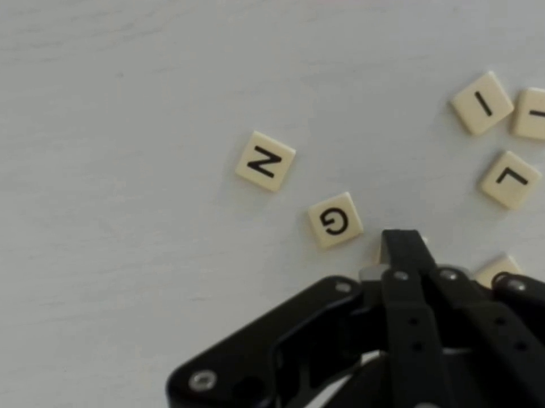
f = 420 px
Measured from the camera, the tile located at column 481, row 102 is 16.0 centimetres away.
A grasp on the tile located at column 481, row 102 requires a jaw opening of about 1.9 centimetres.
